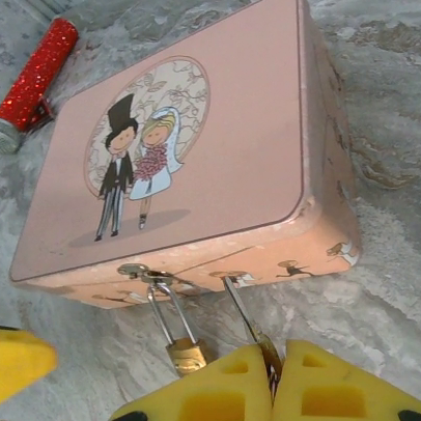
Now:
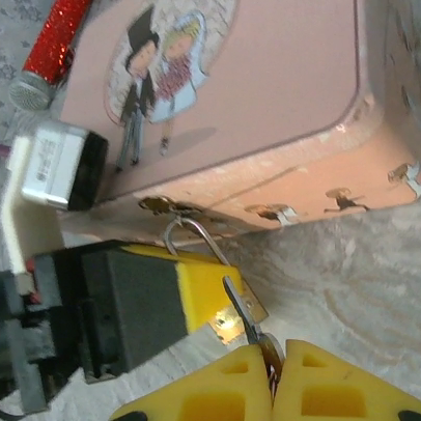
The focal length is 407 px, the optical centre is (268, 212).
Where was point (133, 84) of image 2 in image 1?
[112, 162]
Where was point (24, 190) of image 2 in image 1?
moved
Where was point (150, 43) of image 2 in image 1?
[130, 127]
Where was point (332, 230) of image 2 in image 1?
[276, 298]
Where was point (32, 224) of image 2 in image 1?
moved
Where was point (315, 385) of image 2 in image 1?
on the gripper
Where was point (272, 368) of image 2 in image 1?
on the gripper
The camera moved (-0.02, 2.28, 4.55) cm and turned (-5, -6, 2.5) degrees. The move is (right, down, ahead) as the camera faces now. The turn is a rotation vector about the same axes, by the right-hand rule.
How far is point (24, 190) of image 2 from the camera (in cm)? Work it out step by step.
Match in image 1: it moved, so can't triangulate
Depth by eye ≈ 17.1 cm
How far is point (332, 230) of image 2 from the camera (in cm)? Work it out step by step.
Match in image 1: (276, 298)
Lens distortion: small
With the camera's turn undone = (276, 298) rotated by (5, 6, -2.5) degrees = (321, 261)
Parallax in y = 261 − 230 = 31 px
Pixels from centre = 261 − 212 = 49 px
Depth = (focal length × move down − pixels from centre × move ahead) ÷ parallax = (407 × 2.28 − 49 × 4.55) ÷ 31 = (927.96 − 222.95) ÷ 31 = 705.01 ÷ 31 = 22.7 cm
